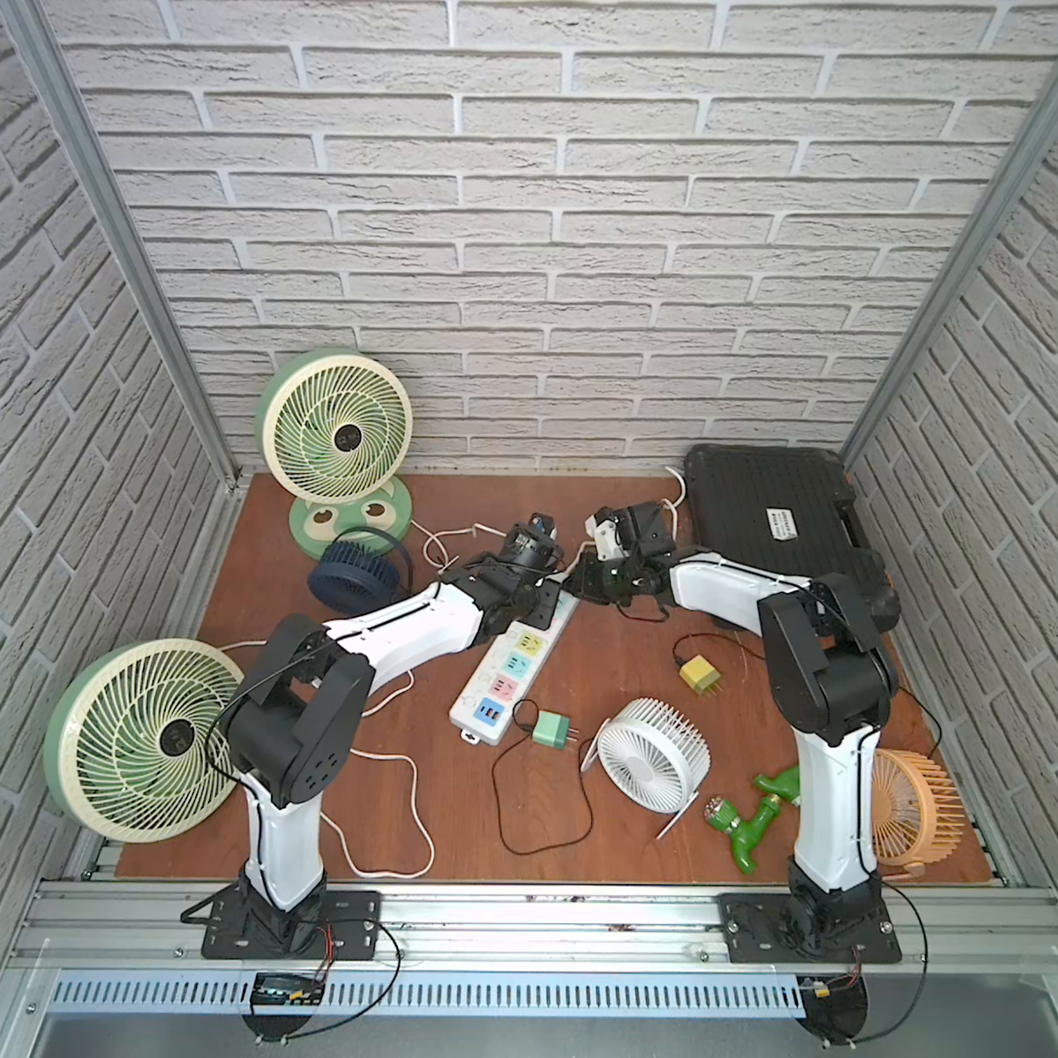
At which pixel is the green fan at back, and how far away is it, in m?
(335, 423), 0.930 m
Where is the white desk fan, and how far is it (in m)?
(652, 755), 0.767 m
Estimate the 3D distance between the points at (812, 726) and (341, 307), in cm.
86.4
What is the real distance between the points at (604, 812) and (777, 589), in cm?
40.7
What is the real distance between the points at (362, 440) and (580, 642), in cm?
46.1
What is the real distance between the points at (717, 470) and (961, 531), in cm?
37.4
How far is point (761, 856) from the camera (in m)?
0.806
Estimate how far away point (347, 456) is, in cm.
96.5
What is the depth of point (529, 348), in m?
1.059
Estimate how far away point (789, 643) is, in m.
0.563
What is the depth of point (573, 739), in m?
0.888
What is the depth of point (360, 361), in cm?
92.4
